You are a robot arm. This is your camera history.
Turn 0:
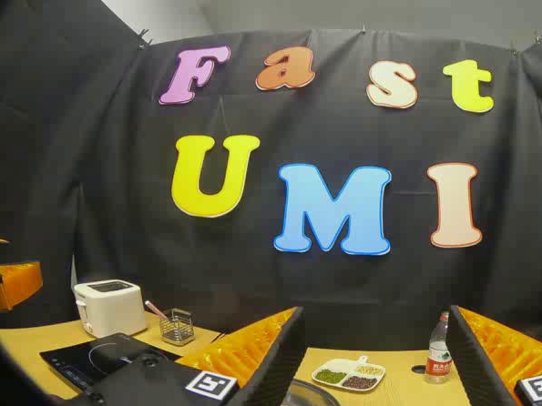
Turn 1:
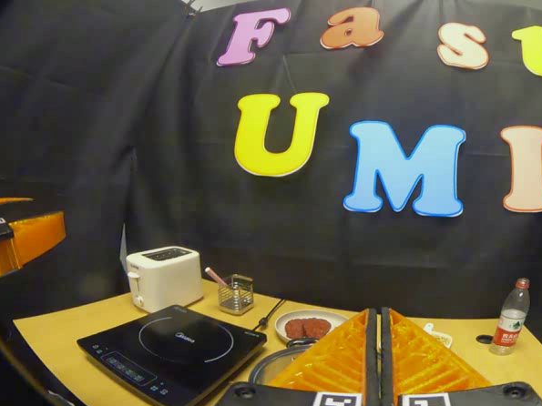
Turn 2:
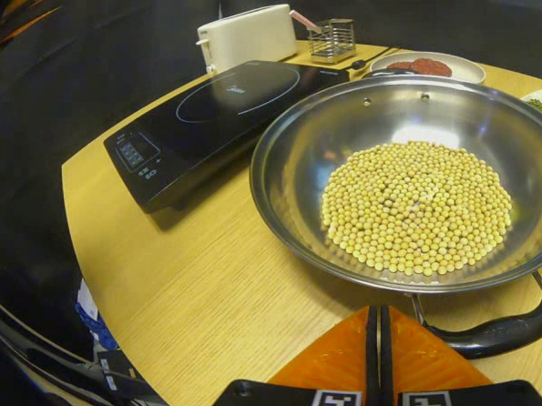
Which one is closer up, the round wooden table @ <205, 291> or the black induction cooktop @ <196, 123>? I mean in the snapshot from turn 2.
round wooden table
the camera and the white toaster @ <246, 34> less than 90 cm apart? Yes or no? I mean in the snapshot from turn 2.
yes
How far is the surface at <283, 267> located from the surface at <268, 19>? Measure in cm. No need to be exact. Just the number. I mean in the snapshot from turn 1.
115
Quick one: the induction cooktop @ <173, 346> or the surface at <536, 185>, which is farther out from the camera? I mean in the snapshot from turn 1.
surface at <536, 185>
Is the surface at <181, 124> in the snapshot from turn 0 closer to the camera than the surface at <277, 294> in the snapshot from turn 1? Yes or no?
no
